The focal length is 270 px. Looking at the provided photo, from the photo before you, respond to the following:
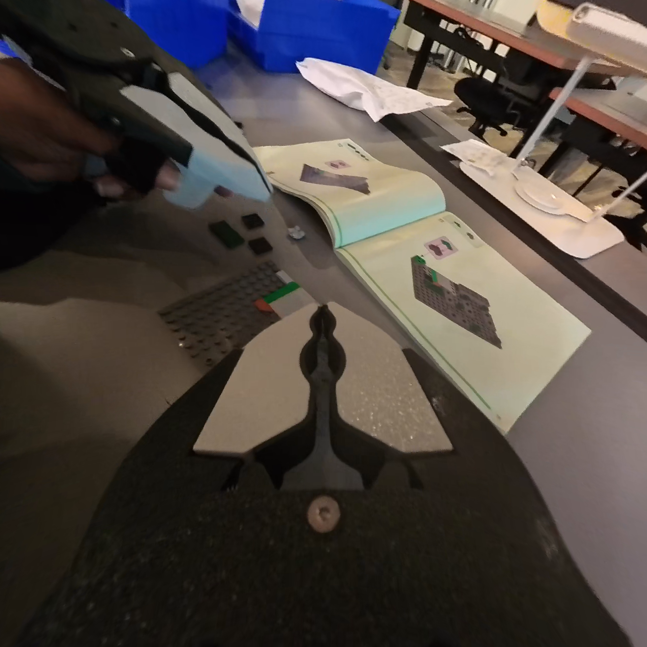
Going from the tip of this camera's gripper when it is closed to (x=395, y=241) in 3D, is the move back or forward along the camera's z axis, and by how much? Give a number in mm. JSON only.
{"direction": "forward", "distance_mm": 138}

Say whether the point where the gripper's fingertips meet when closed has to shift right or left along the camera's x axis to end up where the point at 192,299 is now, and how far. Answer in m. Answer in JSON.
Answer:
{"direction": "left", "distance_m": 0.097}

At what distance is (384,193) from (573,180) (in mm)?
3332

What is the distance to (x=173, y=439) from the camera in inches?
2.61

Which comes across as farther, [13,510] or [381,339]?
[13,510]

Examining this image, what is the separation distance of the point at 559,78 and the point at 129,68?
1.930 meters

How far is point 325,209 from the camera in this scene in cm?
25.0

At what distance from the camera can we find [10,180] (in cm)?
17.6

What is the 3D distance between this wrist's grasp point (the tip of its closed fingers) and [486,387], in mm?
148

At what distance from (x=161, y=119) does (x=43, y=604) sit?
0.234 m

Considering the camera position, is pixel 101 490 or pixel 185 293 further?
pixel 185 293

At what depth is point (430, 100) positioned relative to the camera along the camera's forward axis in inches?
19.54

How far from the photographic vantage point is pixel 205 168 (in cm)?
17.2

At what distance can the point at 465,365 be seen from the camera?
0.212 metres

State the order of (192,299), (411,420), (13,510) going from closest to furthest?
(411,420) < (13,510) < (192,299)

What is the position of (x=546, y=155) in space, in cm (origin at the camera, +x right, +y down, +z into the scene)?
(224.7, -168.8, 273.3)

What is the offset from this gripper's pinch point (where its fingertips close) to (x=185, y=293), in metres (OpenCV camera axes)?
(-0.104, -0.014, 0.060)

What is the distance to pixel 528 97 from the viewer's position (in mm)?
1400

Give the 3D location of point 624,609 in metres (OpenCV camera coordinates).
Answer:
(0.162, 0.154, 0.146)

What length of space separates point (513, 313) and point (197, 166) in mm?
288

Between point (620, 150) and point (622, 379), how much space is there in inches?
60.53

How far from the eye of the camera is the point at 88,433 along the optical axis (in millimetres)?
144

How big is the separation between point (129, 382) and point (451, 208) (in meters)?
0.386

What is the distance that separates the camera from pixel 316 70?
0.472 m

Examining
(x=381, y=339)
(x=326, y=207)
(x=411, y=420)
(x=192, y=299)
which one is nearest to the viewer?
(x=411, y=420)

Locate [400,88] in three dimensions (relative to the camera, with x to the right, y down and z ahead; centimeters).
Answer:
(14.7, -44.6, 51.5)

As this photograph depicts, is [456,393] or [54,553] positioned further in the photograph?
[54,553]
